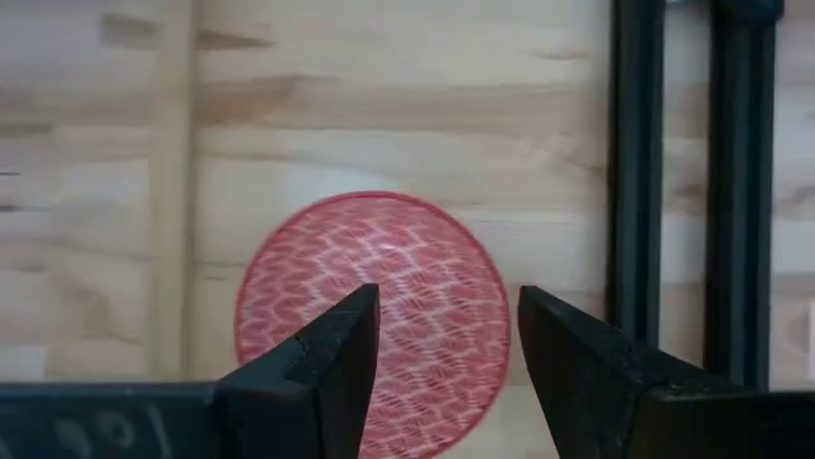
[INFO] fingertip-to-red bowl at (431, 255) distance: 0.13 m
